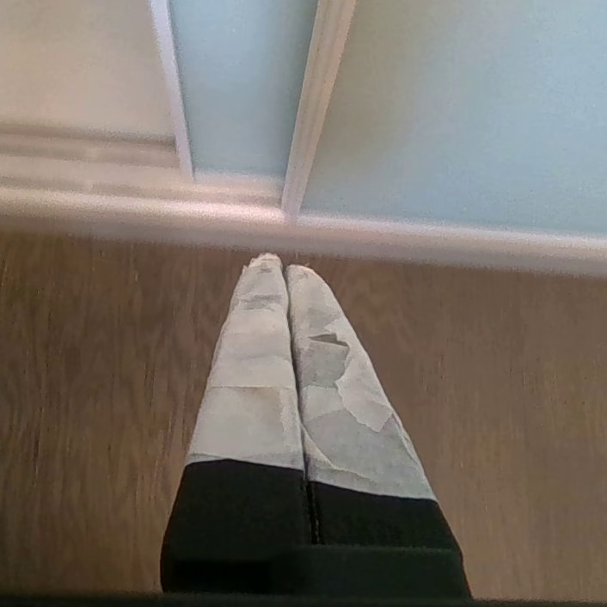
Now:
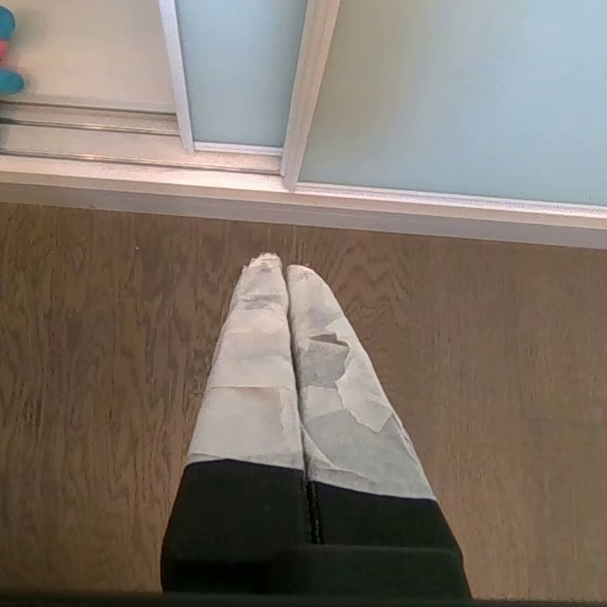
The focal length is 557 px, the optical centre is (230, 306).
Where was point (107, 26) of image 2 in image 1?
[106, 51]
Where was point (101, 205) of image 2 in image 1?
[99, 232]
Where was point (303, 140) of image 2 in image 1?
[306, 167]
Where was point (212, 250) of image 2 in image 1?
[213, 278]
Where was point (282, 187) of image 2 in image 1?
[284, 215]
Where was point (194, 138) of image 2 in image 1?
[194, 165]
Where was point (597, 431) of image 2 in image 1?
[603, 462]
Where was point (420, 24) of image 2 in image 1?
[426, 68]
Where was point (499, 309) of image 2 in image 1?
[503, 338]
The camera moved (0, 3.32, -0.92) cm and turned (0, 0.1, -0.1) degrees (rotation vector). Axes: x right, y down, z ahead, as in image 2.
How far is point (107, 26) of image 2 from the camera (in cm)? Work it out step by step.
Match in image 1: (106, 51)
Lens distortion: small
Without the rotation = (106, 51) rotated by (0, -0.1, 0.1) degrees = (105, 51)
Shift in y = 51 - 26 = 25 px
Pixels from centre = 51 - 306 = -255 px
Depth = (focal length · move down - pixels from centre · move ahead) / shift = (557 · 3.32 - (-255) · (-0.92)) / 25 = (1849.24 - 234.6) / 25 = 1614.64 / 25 = 64.6 cm
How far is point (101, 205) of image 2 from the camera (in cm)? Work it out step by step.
Match in image 1: (99, 232)
Lens distortion: small
Without the rotation = (99, 232) rotated by (0, -0.1, 0.1) degrees = (98, 232)
Shift in y = 232 - 205 = 27 px
Pixels from centre = 232 - 306 = -74 px
Depth = (focal length · move down - pixels from centre · move ahead) / shift = (557 · 3.32 - (-74) · (-0.92)) / 27 = (1849.24 - 68.08) / 27 = 1781.16 / 27 = 66.0 cm
